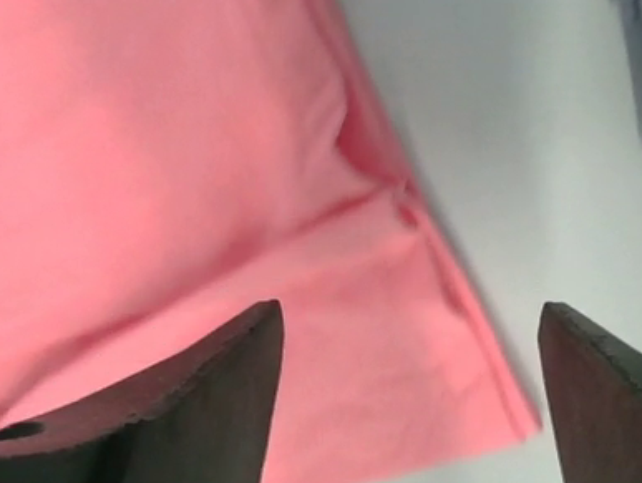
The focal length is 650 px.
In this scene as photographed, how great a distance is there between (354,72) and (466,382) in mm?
107

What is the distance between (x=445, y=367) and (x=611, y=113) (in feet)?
0.320

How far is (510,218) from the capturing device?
0.201 m

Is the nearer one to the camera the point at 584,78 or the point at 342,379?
the point at 584,78

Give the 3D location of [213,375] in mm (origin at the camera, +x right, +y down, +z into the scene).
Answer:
(-16, 19, 97)

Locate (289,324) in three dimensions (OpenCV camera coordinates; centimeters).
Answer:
(-1.2, 2.8, 22.8)

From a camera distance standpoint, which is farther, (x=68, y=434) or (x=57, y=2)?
(x=57, y=2)

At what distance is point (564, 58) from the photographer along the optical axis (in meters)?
0.177

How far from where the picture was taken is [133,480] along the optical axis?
0.073 m

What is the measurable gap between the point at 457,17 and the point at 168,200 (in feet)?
0.363

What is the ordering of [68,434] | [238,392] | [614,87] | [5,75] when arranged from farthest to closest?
[5,75] > [614,87] > [238,392] > [68,434]

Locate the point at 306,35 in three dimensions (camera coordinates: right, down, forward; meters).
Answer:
(-0.005, -0.061, 0.192)

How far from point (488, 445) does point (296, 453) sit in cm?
7.4

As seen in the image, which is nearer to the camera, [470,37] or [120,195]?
[470,37]

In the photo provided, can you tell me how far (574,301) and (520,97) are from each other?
2.74 inches

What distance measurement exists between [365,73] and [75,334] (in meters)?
0.148

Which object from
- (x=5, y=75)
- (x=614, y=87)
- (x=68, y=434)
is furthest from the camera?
(x=5, y=75)

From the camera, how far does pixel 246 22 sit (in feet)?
0.636

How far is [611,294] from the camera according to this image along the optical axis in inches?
7.96

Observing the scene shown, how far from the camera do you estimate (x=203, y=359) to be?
103 millimetres

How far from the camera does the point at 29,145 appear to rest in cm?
22.7

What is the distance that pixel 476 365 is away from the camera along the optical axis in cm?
21.0

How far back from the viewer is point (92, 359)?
25.5 centimetres
